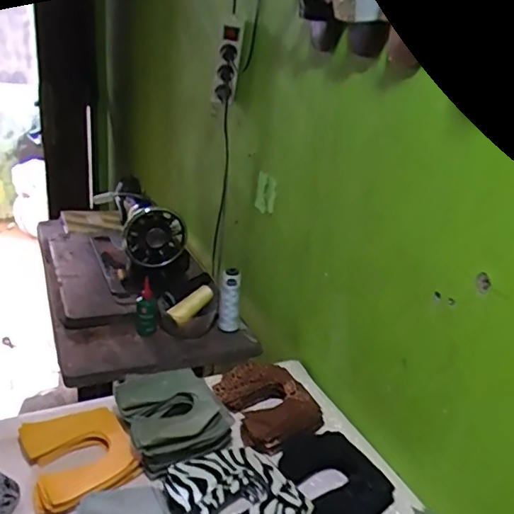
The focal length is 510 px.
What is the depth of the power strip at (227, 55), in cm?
110.9
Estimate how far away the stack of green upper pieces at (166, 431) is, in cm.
77.8
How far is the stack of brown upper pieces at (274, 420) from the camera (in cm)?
86.1
